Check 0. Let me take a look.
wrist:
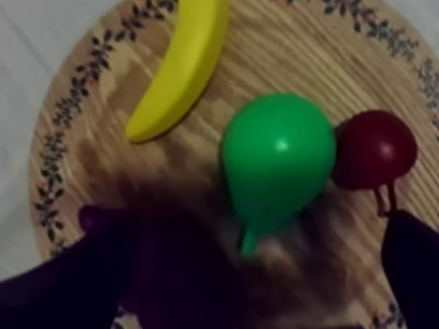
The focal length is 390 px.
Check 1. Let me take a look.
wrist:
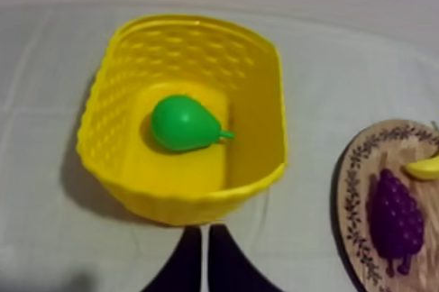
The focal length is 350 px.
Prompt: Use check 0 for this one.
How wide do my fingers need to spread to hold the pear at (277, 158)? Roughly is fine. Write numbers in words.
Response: sixty-two millimetres

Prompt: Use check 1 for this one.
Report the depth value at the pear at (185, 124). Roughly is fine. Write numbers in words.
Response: three hundred ninety-two millimetres

